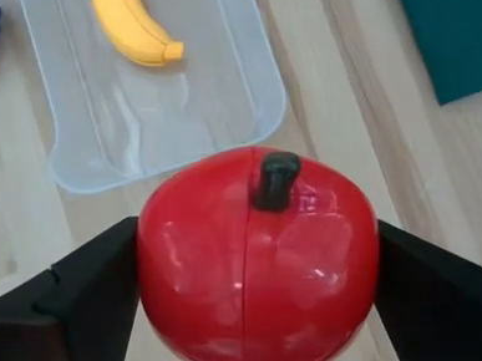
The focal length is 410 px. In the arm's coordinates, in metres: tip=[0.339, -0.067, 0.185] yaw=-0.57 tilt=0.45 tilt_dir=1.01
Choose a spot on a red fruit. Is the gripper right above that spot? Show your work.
Red fruit: pixel (257, 265)
Going straight down, the gripper lands at: (261, 240)
Offset right in the picture ≈ -0.003 m
Offset up in the picture ≈ -0.002 m
Picture right, in the arm's axes = (cos(yaw), sin(yaw)) = (cos(-0.57), sin(-0.57)) = (0.842, -0.540)
Picture up, in the arm's axes = (-sin(yaw), cos(yaw)) = (0.540, 0.842)
Move = offset right × picture right + offset up × picture up = -0.003 × (0.842, -0.540) + (-0.002) × (0.540, 0.842) = (-0.004, 0.000) m
Goal = tip + move = (0.339, -0.067) + (-0.004, 0.000) = (0.335, -0.067) m
Distance to move = √((-0.004)² + 0.000²) = 0.004 m
Lined up (within 0.02 m)? 0.004 < 0.02, so yes
